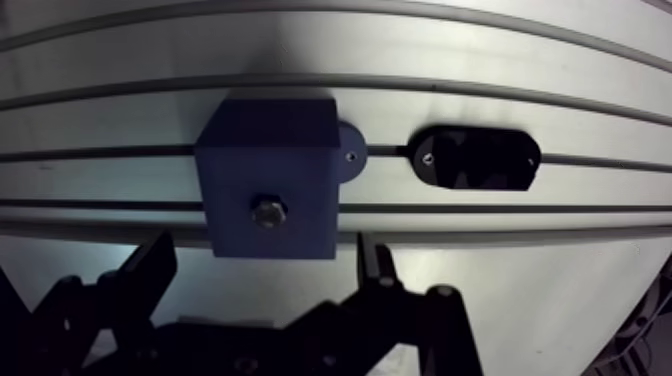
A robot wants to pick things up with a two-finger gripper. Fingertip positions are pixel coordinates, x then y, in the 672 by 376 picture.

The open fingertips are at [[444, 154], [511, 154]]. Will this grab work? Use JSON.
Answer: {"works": false, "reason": "too_narrow"}

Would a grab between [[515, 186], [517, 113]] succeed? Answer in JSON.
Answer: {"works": true}

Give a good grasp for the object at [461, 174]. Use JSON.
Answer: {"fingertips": [[464, 193], [468, 108]]}

